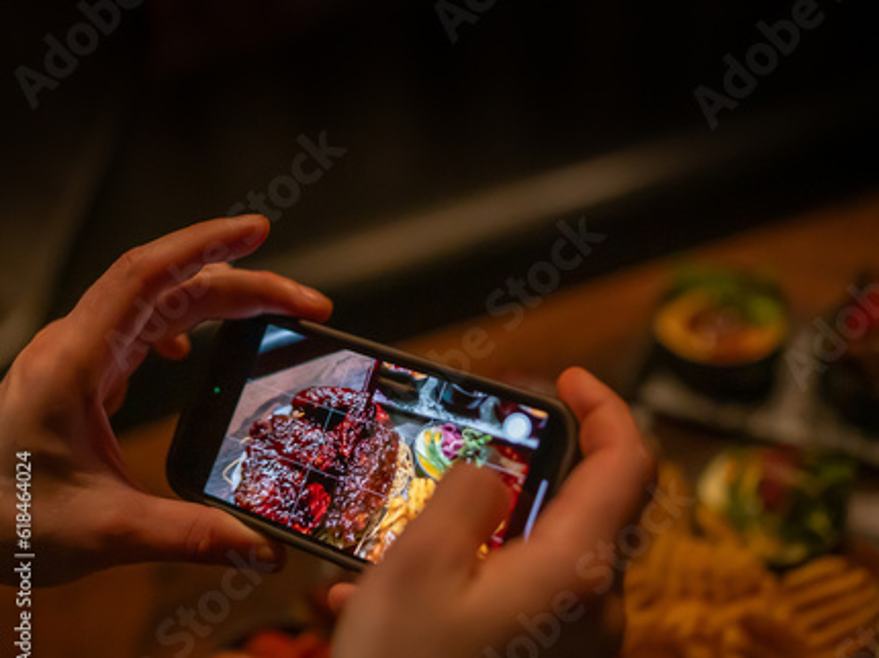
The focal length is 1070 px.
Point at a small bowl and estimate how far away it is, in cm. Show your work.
Position in the image: (716, 307)
Edges: (671, 295), (773, 374)
Size in the image = √((773 - 671)² + (374 - 295)²) = 129 px
Real size ≈ 7.2 cm
Distance = focal length × real size / size in the image = 1070 × 7.2 / 129 = 59.7 cm
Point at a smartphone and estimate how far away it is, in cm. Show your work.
Position in the image: (352, 436)
Edges: (180, 424), (573, 456)
Size in the image = √((573 - 180)² + (456 - 424)²) = 394 px
Real size ≈ 16.9 cm
Distance = focal length × real size / size in the image = 1070 × 16.9 / 394 = 45.9 cm
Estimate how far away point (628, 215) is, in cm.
75.0
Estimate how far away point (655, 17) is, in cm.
72.4
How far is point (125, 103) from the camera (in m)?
0.731
